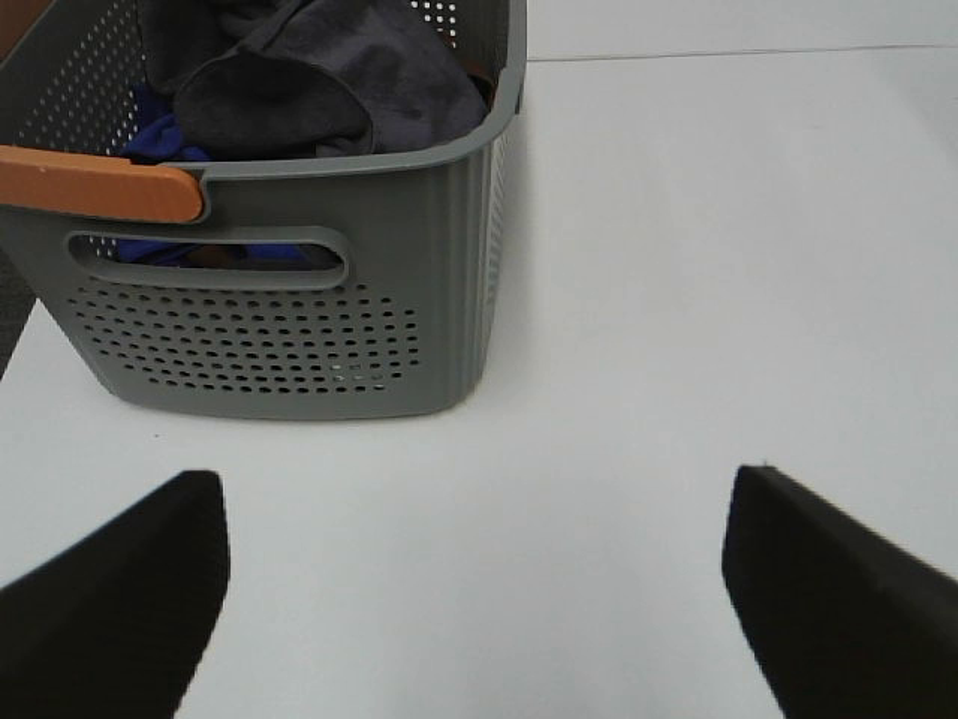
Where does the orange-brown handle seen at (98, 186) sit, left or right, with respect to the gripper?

left

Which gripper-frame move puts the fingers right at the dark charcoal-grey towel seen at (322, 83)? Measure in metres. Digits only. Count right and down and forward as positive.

-0.084, -0.052, 0.354

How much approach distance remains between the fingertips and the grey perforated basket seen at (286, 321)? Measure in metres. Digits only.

0.231

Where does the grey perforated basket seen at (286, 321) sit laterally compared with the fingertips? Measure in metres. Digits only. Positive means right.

-0.087

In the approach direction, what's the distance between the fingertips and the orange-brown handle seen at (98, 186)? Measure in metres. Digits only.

0.184

